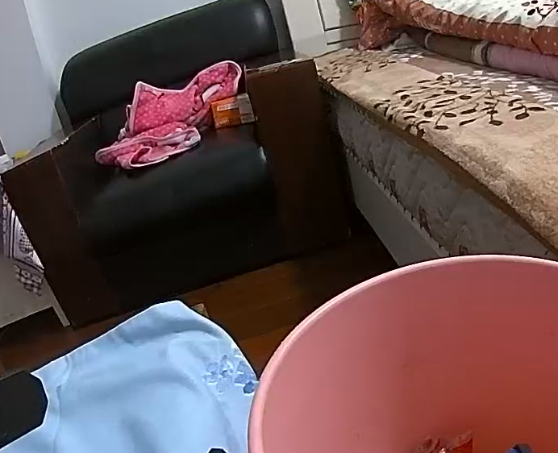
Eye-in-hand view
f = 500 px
Prompt: Say the depth of the surface at <425, 8>. Answer in a sentence.
Response: The distance from the camera to the surface at <425, 8> is 1.161 m.

Prompt: Of the two, the bed at <538, 169> and the surface at <19, 234>, which is closest to the camera? Answer in a sentence.
Response: The bed at <538, 169> and the surface at <19, 234> differ in depth, and the closer of them is the bed at <538, 169>.

Prompt: Checking: how far is the surface at <56, 188> from my camera right now? Answer in a sentence.
Response: The distance from the camera to the surface at <56, 188> is 1.261 m.

